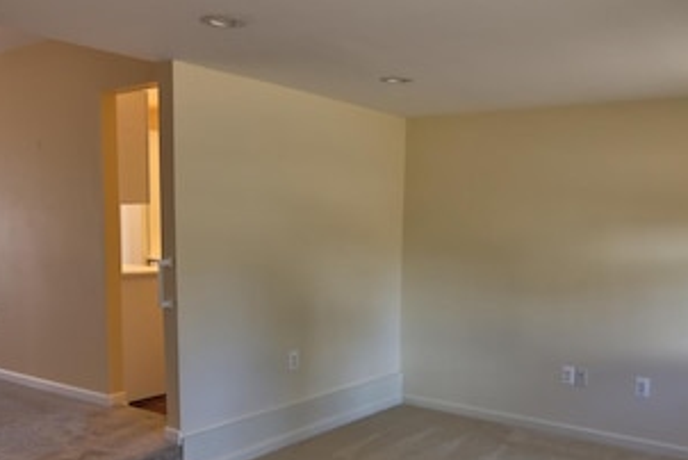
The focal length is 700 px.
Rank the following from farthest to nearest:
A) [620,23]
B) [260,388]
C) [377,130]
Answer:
[377,130] > [260,388] > [620,23]

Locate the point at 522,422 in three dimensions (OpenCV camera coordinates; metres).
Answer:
(1.26, 1.38, 4.89)

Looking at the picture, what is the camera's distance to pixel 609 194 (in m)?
4.59

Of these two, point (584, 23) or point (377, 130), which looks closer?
point (584, 23)

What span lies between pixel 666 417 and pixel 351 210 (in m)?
2.44

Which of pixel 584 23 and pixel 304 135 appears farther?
pixel 304 135

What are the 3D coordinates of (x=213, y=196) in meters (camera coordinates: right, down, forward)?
(-0.73, -0.17, 3.89)

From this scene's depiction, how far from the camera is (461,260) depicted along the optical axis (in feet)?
17.1

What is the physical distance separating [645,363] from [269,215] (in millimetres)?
2542

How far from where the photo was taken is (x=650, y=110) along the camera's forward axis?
14.7 ft

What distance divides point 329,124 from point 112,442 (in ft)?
8.03

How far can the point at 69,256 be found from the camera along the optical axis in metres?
4.61

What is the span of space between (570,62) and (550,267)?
1684 mm

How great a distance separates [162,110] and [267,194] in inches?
33.1

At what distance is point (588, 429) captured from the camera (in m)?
4.63

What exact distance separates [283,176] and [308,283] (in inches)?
28.7

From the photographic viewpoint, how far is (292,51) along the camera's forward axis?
3413 mm

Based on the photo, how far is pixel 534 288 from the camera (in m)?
4.86

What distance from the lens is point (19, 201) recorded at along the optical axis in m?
4.94

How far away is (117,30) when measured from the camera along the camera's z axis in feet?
10.0

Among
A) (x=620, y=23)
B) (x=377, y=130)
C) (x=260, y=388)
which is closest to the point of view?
(x=620, y=23)

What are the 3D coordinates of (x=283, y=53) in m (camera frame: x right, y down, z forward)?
(-0.30, -0.83, 3.46)

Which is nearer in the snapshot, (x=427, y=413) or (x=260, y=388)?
(x=260, y=388)
